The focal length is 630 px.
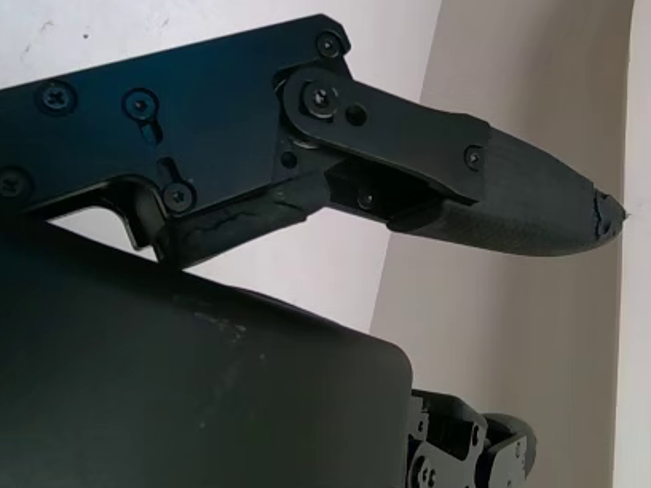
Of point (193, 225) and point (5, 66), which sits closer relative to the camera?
point (193, 225)

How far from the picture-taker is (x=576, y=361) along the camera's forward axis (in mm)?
685

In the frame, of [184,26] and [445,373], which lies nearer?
[184,26]

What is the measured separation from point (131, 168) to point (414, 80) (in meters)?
0.72

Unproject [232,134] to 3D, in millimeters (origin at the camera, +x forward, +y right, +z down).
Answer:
(83, -12, -15)

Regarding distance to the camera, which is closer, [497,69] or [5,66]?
[5,66]

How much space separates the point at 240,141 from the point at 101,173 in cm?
1.8

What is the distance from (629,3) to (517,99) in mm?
212

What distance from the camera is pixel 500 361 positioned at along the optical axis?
71.3cm

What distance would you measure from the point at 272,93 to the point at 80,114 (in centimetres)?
2.5

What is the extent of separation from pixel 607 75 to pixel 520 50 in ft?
0.40

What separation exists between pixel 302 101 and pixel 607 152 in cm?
76.3

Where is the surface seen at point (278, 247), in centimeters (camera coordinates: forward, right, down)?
(50.6, -3.7, 0.2)

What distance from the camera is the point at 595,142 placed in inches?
30.09

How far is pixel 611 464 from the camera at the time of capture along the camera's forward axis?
0.58 meters

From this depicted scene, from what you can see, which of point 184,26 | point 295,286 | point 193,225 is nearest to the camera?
point 193,225

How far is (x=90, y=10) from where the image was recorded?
295 mm

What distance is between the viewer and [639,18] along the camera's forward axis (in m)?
0.70

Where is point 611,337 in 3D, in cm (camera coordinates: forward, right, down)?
(67.9, 31.4, 10.2)

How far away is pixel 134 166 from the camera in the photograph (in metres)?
0.08

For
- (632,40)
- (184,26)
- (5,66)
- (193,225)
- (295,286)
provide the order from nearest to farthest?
(193,225)
(5,66)
(184,26)
(295,286)
(632,40)

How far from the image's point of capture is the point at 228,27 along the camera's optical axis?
39.9 cm

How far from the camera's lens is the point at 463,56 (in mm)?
871
